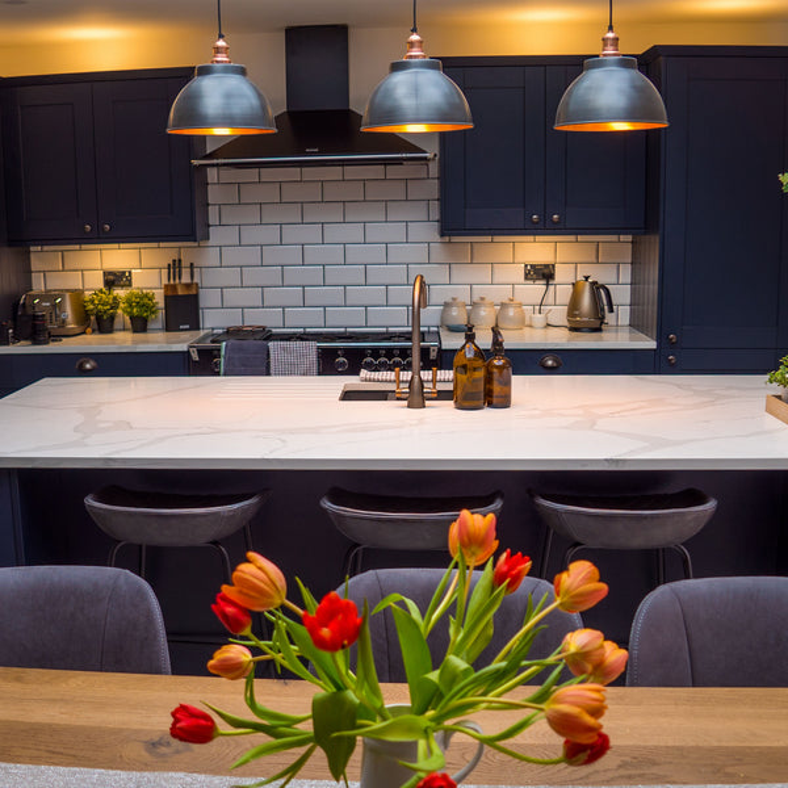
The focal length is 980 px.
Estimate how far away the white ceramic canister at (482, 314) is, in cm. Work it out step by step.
Edge pixels: (481, 296), (481, 329)
Actual size ≈ 17.8 cm
Apparent size = 329 - 296 = 33 px
Distance from the camera = focal length · actual size / apparent size = 980 · 17.8 / 33 = 528.6 cm
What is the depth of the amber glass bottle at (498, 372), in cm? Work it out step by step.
Edge pixels: (497, 326), (495, 408)
Actual size ≈ 25.7 cm
Apparent size = √((497 - 495)² + (408 - 326)²) = 82 px
Distance from the camera = focal length · actual size / apparent size = 980 · 25.7 / 82 = 307.1 cm
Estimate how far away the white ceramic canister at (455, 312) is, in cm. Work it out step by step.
Edge pixels: (454, 297), (454, 331)
Actual size ≈ 18.4 cm
Apparent size = 331 - 297 = 34 px
Distance from the camera = focal length · actual size / apparent size = 980 · 18.4 / 34 = 530.4 cm
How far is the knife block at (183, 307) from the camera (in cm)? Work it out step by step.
Edge pixels: (181, 283), (181, 331)
Actual size ≈ 26.9 cm
Apparent size = 331 - 283 = 48 px
Distance from the camera = focal length · actual size / apparent size = 980 · 26.9 / 48 = 549.2 cm
